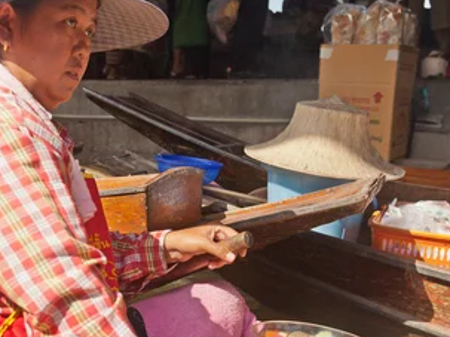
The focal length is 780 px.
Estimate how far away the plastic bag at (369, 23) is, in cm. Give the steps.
Edge pixels: (373, 2), (369, 44)
Actual span ≈ 34.3 cm
Apparent span = √((373 - 369)² + (44 - 2)²) = 42 px
Depth = focal length · actual span / apparent span = 780 · 34.3 / 42 = 637.0 cm
